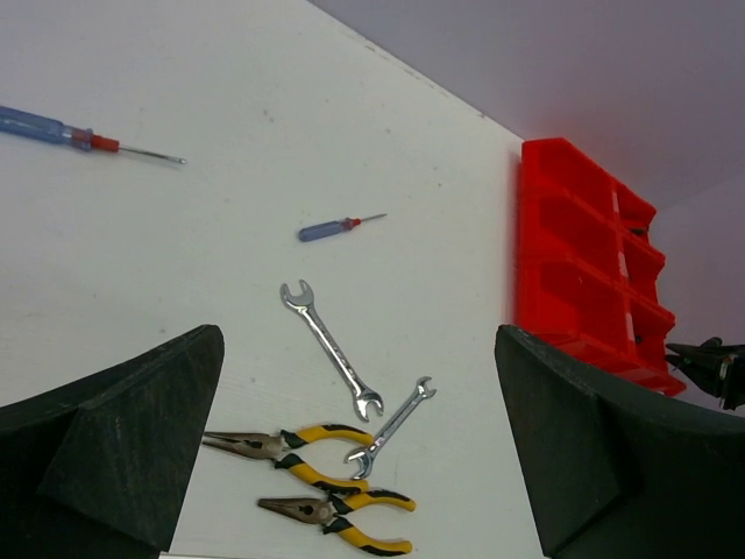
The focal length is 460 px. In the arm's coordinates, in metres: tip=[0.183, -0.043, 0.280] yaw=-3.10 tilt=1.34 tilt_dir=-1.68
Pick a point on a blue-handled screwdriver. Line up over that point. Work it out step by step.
Blue-handled screwdriver: at (332, 227)
Where the gripper would land: (192, 427)
Offset right in the image ≈ 0.122 m
Offset up in the image ≈ 0.228 m
Image right, in the arm's axes = (cos(yaw), sin(yaw)) = (cos(-3.10), sin(-3.10)) = (-0.999, -0.042)
Image up, in the arm's axes = (-sin(yaw), cos(yaw)) = (0.042, -0.999)
Move = offset right · image right + offset up · image up = 0.122 · (-0.999, -0.042) + 0.228 · (0.042, -0.999) = (-0.112, -0.233) m
New position = tip + move = (0.183, -0.043) + (-0.112, -0.233) = (0.071, -0.276) m
Length of the move = √((-0.112)² + (-0.233)²) = 0.259 m
Lined up before the move (within 0.02 m)? 0.259 ≥ 0.02, so no
